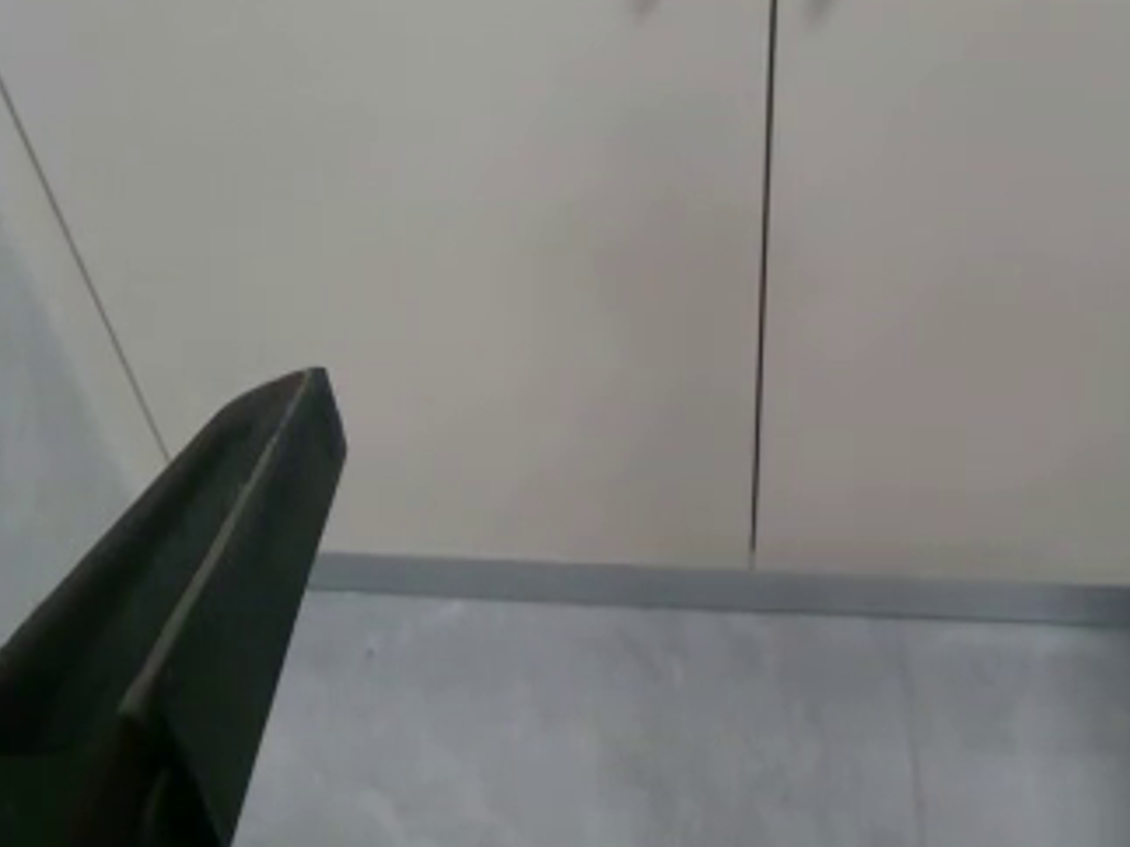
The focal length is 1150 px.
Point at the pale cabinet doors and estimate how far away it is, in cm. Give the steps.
Position in the image: (442, 159)
Opposite edges: (54, 187), (760, 187)
Span in the image = 760 − 54 = 706 px
Physical span ≈ 38.2 cm
Distance = focal length × physical span ÷ span in the image = 1150 × 38.2 ÷ 706 = 62.2 cm
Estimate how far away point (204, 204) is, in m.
0.62
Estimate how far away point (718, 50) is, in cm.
53.9
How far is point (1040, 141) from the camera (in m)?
0.56
